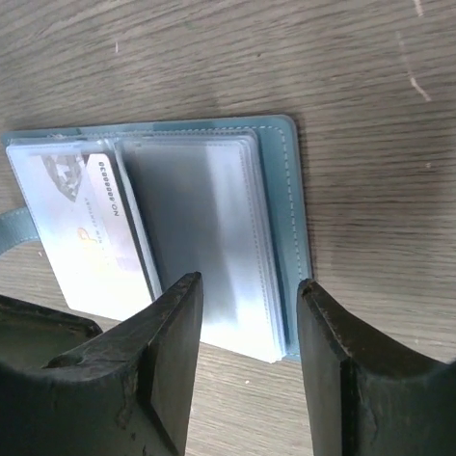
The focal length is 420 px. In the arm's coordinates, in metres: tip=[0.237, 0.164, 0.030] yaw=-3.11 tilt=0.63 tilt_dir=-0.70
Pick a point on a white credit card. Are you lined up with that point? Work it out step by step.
White credit card: at (67, 177)
Going straight down, the gripper lands at: (259, 274)
Gap right in the image ≈ -0.099 m
Gap up in the image ≈ 0.021 m
Image right, in the arm's axes = (cos(yaw), sin(yaw)) = (cos(-3.11), sin(-3.11)) = (-1.000, -0.032)
Image up, in the arm's axes = (-sin(yaw), cos(yaw)) = (0.032, -1.000)
Move = gap right × image right + gap up × image up = -0.099 × (-1.000, -0.032) + 0.021 × (0.032, -1.000) = (0.100, -0.018) m
New position = tip + move = (0.237, 0.164) + (0.100, -0.018) = (0.337, 0.146) m
Length of the move = √(0.100² + (-0.018)²) = 0.102 m
Lined up (within 0.02 m)? 0.102 ≥ 0.02, so no
